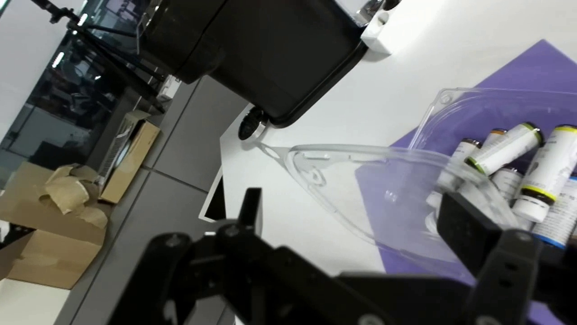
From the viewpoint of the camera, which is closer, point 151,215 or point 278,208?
point 278,208

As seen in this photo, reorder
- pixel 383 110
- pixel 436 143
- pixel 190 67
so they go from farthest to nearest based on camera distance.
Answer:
pixel 190 67 > pixel 383 110 > pixel 436 143

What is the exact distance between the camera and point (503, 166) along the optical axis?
0.998ft

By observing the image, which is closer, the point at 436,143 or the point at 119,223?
the point at 436,143

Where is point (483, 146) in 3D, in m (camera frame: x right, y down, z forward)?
(0.191, -0.018, 0.328)

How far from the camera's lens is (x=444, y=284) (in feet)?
0.309

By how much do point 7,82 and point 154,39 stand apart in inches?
65.47

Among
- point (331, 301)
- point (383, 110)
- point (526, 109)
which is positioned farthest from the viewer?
point (383, 110)

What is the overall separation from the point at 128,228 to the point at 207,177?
351 mm

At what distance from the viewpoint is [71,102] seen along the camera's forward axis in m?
1.802

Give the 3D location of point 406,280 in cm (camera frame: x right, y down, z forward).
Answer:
(3.4, 3.4, 9.5)

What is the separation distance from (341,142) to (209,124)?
94.7 centimetres

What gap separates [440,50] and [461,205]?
382 millimetres

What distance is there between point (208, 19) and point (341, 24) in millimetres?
221

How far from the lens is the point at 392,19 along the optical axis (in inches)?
19.80

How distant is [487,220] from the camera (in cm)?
12.9

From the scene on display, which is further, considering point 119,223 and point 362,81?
point 119,223

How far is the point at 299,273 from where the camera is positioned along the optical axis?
0.288 ft

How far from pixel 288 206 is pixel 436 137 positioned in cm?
26.2

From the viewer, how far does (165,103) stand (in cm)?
136.3

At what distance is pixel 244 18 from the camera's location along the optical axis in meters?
0.526

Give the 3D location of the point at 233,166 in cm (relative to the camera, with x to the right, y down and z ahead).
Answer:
(-13.4, 0.6, 78.0)

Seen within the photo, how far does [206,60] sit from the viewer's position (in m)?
0.551
